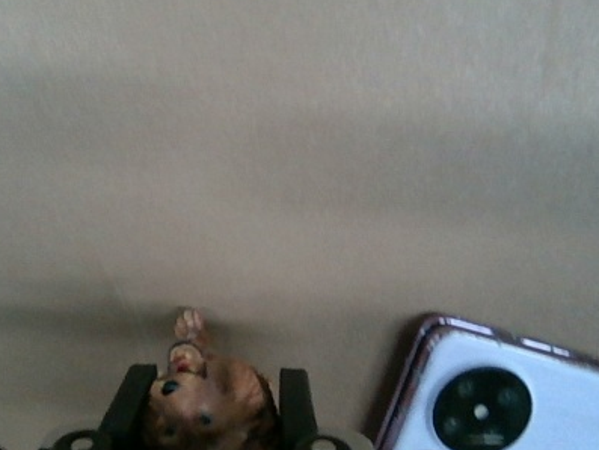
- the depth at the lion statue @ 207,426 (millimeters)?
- about 125 millimeters
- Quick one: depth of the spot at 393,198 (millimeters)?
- about 183 millimeters
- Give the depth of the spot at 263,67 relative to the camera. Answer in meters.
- about 0.169 meters
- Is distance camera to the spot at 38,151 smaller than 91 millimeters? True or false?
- false
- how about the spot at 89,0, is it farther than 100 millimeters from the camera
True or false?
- true
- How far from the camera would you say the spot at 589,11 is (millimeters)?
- about 176 millimeters
